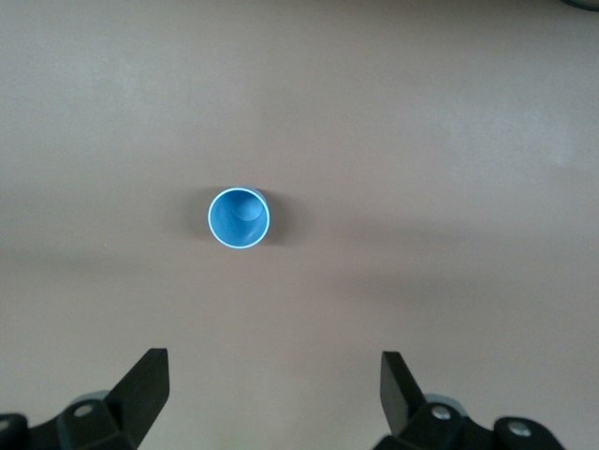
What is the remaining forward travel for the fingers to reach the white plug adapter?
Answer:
Not in frame
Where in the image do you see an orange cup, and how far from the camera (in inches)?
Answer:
Not in frame
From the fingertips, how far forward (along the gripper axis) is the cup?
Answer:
16 inches
